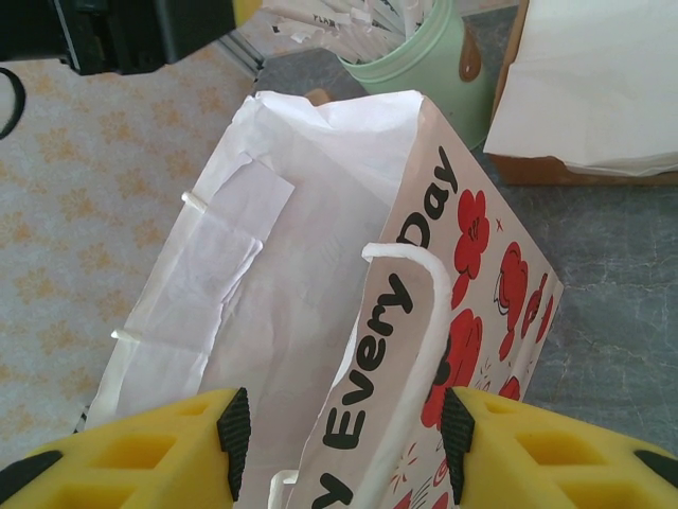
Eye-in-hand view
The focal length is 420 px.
Question: How far left or right of the fingertips is the paper bag seen at 448,211?
Answer: Something like 4.0 cm to the right.

Question: How far left or right of the fingertips is the napkin box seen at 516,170?
Answer: Something like 15.4 cm to the right.

Question: How far forward until the jaws are level with the napkin box?
Answer: The napkin box: 29.4 cm.

Question: After a 4 cm push forward along its pointing axis, is the end effector still shy of the paper bag seen at 448,211?
Answer: yes

